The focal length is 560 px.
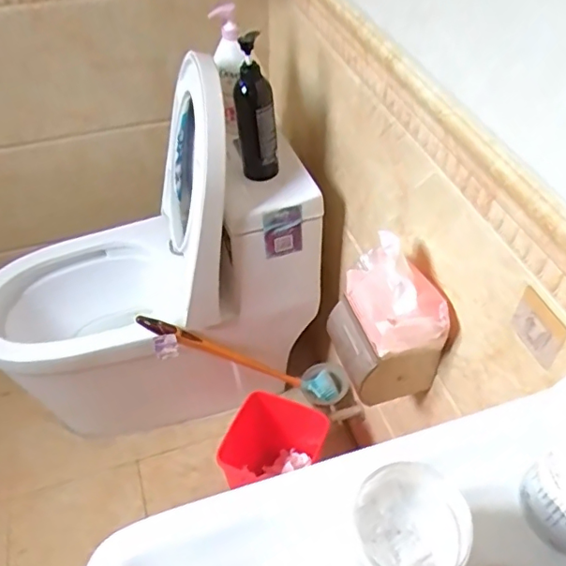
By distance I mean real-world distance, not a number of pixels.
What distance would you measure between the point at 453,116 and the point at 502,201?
0.120 m

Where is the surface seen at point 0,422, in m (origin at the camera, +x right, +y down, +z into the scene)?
(-0.665, 0.328, 1.314)

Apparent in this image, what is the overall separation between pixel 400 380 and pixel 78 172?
2.734 feet

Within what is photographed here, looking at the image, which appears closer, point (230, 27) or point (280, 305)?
point (230, 27)

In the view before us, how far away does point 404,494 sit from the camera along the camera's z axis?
43.2cm

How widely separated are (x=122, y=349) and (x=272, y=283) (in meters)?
0.308

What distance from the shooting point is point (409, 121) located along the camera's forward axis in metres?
0.742

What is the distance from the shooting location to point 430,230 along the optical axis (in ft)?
2.522

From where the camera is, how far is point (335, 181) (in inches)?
41.02

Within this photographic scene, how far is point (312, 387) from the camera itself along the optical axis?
1.259 m

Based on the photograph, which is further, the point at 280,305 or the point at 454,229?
the point at 280,305

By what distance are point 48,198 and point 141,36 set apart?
0.478 meters

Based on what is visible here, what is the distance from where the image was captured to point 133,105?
1.077m

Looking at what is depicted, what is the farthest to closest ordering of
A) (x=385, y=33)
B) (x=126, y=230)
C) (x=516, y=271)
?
(x=126, y=230) > (x=385, y=33) > (x=516, y=271)

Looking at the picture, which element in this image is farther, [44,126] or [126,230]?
[126,230]

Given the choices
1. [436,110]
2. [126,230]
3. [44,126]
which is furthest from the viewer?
[126,230]

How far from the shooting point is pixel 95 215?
139.6 cm

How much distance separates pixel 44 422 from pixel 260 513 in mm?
1032

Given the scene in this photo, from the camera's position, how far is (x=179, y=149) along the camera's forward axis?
3.426 feet

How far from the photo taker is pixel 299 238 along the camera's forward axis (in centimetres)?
101.6

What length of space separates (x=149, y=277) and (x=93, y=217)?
0.313 metres

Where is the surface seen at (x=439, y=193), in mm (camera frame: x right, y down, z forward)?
(203, -117, 727)

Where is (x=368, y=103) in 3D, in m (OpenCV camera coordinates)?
(0.131, -0.273, 0.850)
